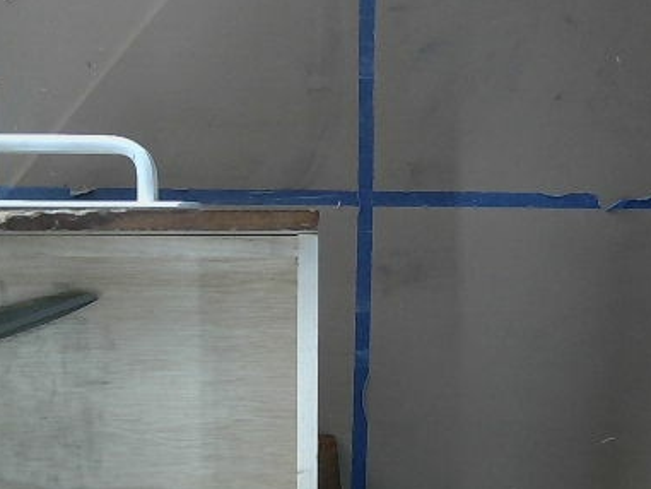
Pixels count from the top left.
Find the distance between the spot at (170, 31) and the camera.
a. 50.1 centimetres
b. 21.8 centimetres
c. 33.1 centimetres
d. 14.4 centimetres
a. 50.1 centimetres
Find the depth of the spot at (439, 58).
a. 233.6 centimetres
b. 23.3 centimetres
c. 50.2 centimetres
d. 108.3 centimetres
c. 50.2 centimetres
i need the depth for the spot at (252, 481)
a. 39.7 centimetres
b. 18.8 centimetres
a. 39.7 centimetres
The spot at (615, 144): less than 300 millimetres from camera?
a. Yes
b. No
b. No
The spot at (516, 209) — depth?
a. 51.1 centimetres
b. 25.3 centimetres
a. 51.1 centimetres
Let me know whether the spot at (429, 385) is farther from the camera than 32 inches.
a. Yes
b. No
b. No
